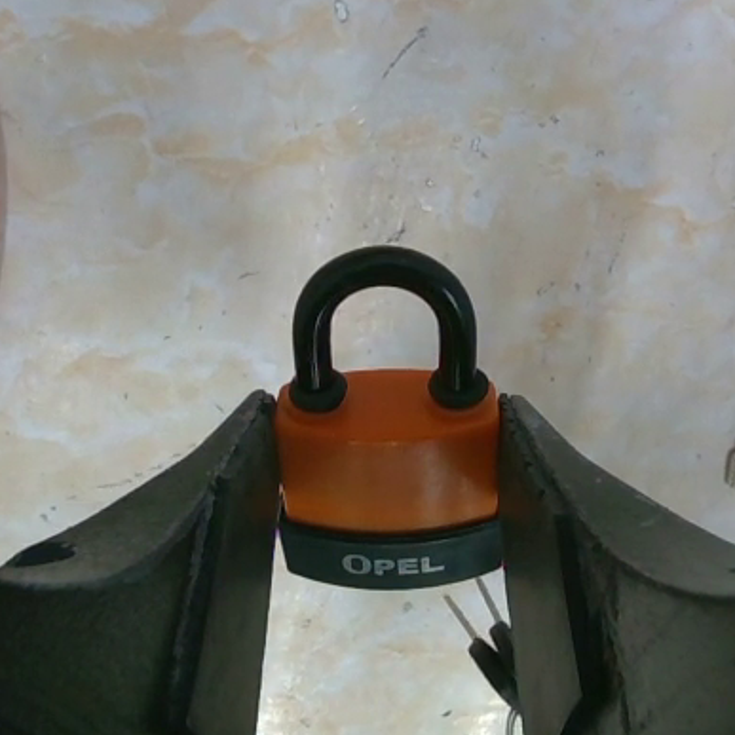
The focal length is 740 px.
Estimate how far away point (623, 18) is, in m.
0.24
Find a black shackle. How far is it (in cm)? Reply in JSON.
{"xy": [371, 268], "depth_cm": 12.1}
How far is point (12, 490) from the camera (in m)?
0.22
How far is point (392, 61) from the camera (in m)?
0.22
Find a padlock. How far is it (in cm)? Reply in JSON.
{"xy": [388, 449], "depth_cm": 12.7}
